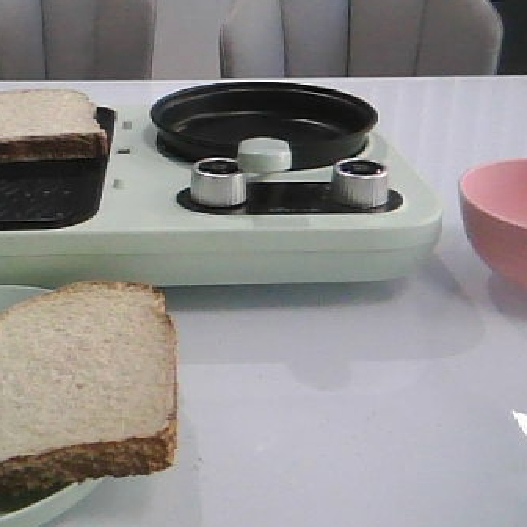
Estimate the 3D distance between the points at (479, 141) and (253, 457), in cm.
52.1
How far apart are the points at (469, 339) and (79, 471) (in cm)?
24.5
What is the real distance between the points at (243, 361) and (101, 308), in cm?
8.3
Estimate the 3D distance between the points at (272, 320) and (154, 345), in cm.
11.4
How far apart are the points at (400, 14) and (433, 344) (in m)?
1.091
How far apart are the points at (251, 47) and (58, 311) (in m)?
1.020
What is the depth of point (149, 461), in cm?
29.1
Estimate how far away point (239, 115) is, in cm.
64.0
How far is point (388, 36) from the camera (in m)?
1.391
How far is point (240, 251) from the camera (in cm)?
42.8
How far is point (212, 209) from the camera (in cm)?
44.7
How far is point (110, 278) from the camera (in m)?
0.434
